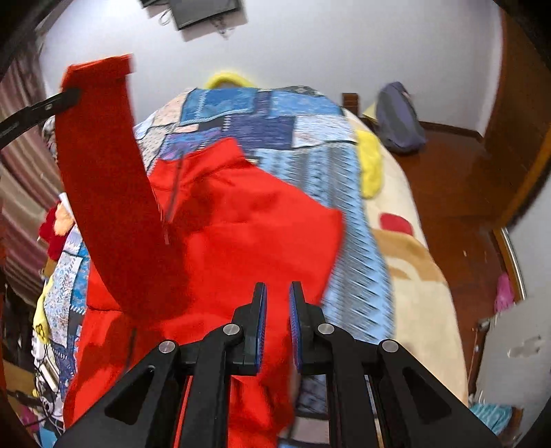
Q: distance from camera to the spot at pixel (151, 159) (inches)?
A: 20.6
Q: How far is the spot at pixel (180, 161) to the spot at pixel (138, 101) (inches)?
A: 59.5
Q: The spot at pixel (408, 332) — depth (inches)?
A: 6.6
